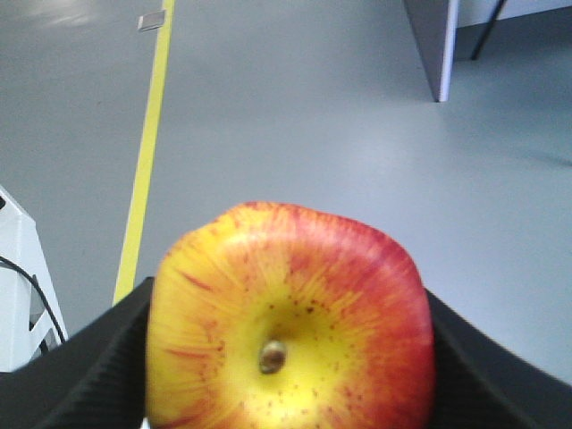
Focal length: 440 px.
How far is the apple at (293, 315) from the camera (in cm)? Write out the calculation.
True span ~ 6.1 cm
Endpoints: (149, 315), (430, 315)
Span in the image = 430 - 149 = 281 px
Distance = focal length * true span / span in the image = 440 * 6.1 / 281 = 9.6 cm
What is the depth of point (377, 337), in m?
0.094
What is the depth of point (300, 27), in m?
1.762
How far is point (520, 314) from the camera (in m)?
1.065
